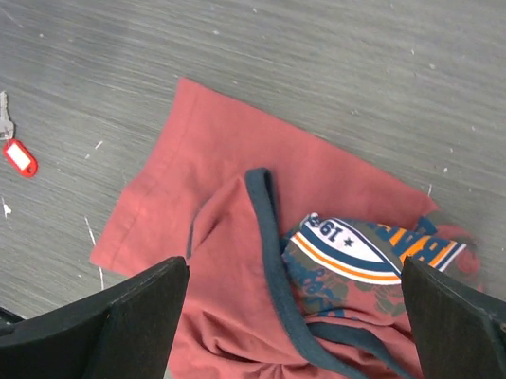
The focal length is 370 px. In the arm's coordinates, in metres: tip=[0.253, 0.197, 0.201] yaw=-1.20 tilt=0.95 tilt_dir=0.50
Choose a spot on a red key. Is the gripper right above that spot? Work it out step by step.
Red key: pixel (17, 154)
Going straight down, the gripper lands at: (326, 256)
Offset right in the image ≈ -0.330 m
Offset up in the image ≈ 0.103 m
Image right, in the arm's axes = (cos(yaw), sin(yaw)) = (cos(-1.20), sin(-1.20)) = (0.362, -0.932)
Image up, in the arm's axes = (-sin(yaw), cos(yaw)) = (0.932, 0.362)
Move = offset right * image right + offset up * image up = -0.330 * (0.362, -0.932) + 0.103 * (0.932, 0.362) = (-0.023, 0.345) m
Target = tip + move = (0.253, 0.197) + (-0.023, 0.345) = (0.230, 0.542) m
Distance to move = sqrt((-0.023)^2 + 0.345^2) = 0.346 m
Lined up (within 0.02 m)? 0.346 >= 0.02, so no
